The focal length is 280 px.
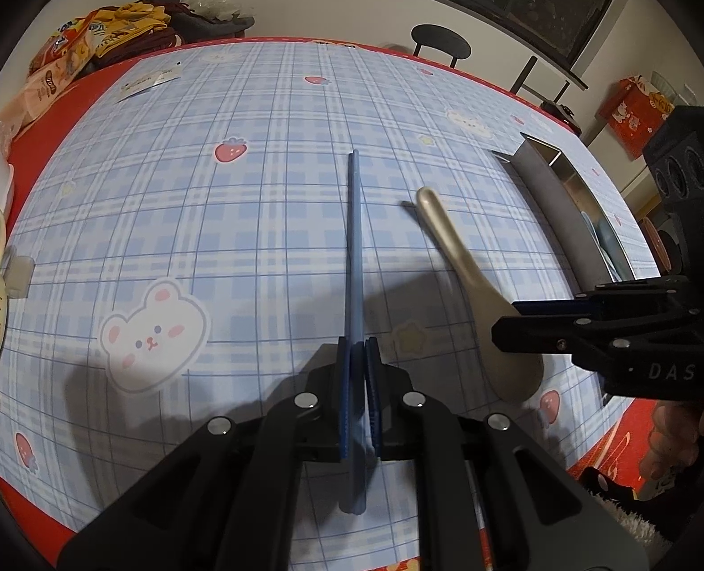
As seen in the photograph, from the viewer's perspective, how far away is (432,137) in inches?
9.19

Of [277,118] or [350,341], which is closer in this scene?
[350,341]

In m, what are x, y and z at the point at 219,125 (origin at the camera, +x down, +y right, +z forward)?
(-0.133, -0.111, 0.182)

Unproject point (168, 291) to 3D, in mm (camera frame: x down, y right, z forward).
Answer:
(4, -95, 120)

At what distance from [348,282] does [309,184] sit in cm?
7.3

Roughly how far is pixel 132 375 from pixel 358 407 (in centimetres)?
11.2

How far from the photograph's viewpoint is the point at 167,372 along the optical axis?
104 mm

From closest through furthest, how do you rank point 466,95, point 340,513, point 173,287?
point 340,513 < point 173,287 < point 466,95

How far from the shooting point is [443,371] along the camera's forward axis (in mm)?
135

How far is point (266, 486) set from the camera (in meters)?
0.05

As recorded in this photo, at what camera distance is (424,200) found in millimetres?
175

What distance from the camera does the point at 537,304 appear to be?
0.13 m

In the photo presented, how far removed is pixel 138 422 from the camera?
8.9cm

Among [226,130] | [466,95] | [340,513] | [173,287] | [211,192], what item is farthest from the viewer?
[466,95]

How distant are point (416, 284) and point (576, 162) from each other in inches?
20.42

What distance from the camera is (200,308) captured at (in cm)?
12.1

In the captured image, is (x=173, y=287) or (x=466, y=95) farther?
(x=466, y=95)

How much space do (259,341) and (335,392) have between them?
0.179ft

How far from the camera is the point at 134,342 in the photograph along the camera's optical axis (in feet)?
0.34

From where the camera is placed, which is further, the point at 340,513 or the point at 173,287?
the point at 173,287

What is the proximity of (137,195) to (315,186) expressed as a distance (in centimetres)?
12.7

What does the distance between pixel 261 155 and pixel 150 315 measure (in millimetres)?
131

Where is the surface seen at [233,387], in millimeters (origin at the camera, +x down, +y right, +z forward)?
(46, -53, 110)
